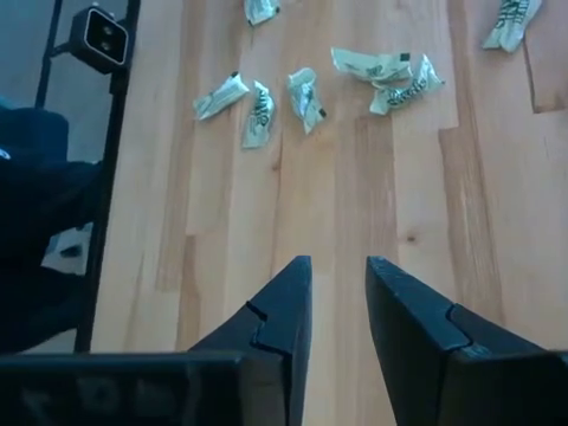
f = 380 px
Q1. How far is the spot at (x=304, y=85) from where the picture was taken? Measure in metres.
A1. around 0.298 m

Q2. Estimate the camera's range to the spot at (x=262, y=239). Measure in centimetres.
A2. around 29.5 cm

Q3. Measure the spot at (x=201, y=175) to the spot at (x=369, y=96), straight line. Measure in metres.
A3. around 0.155 m

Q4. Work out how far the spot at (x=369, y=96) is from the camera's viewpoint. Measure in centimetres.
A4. around 28.0 cm

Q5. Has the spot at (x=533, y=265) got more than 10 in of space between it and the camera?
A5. no

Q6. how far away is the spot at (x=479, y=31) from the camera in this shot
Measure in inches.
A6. around 10.0 in

